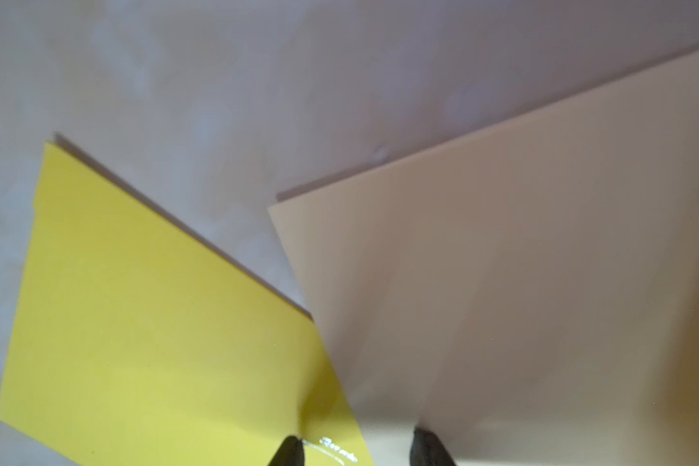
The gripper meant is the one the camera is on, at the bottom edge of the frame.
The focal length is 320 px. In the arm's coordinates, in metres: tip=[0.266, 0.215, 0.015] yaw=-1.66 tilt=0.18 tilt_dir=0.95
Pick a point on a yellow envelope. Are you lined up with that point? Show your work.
Yellow envelope: pixel (167, 368)
Spot straight below the gripper: (363, 435)
Offset right in the image ≈ -0.063 m
Offset up in the image ≈ 0.017 m
Image right, in the arm's axes = (cos(yaw), sin(yaw)) = (cos(-1.66), sin(-1.66)) = (-0.089, -0.996)
Image up, in the arm's axes = (-sin(yaw), cos(yaw)) = (0.996, -0.089)
Move = offset right * image right + offset up * image up = -0.063 * (-0.089, -0.996) + 0.017 * (0.996, -0.089) = (0.023, 0.061) m
Goal = tip + move = (0.266, 0.215) + (0.023, 0.061) = (0.289, 0.276) m
Distance to move = sqrt(0.023^2 + 0.061^2) = 0.065 m
Lined up (within 0.02 m)? 0.065 >= 0.02, so no
